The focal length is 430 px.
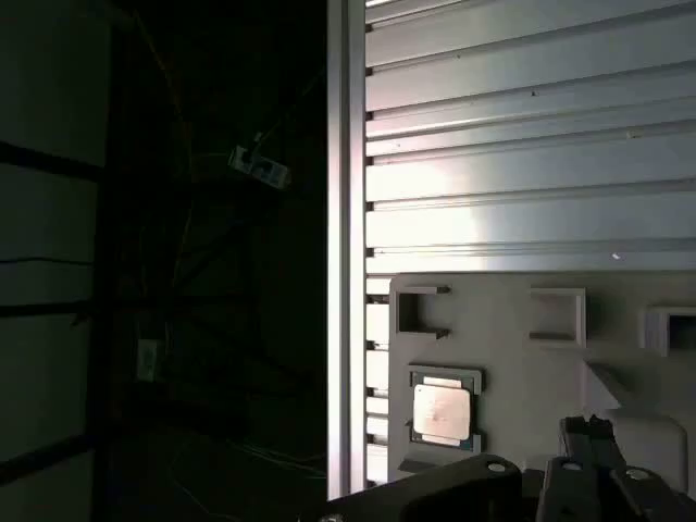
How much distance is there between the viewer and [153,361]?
4.397 feet

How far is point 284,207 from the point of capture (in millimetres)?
1220

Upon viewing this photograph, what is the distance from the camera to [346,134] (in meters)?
0.34

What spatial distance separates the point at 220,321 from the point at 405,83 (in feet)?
3.51

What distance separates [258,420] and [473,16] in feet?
3.77

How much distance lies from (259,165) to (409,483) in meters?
1.23

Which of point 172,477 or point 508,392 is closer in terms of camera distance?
point 508,392

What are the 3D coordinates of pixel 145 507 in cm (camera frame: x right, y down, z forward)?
(-63.7, 75.5, 135.2)

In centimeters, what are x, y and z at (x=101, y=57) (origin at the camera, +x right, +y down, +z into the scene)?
(-84.9, -73.8, 148.1)

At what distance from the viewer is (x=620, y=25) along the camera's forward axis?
284mm

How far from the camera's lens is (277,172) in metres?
1.23

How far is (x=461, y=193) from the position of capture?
0.31 m

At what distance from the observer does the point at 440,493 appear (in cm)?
9.0

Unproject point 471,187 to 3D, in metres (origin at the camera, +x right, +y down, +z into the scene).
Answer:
(0.090, -0.059, 0.310)

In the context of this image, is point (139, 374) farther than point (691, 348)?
Yes

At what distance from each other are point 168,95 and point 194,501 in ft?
4.16

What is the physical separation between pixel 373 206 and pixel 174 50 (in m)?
1.34

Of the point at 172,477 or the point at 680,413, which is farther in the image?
the point at 172,477

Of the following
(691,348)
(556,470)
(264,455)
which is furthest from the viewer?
(264,455)

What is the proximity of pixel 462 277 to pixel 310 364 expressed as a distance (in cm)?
92.2

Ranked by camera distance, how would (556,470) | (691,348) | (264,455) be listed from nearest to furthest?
1. (556,470)
2. (691,348)
3. (264,455)

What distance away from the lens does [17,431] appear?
1247mm

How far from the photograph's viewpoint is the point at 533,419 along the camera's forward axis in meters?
0.28
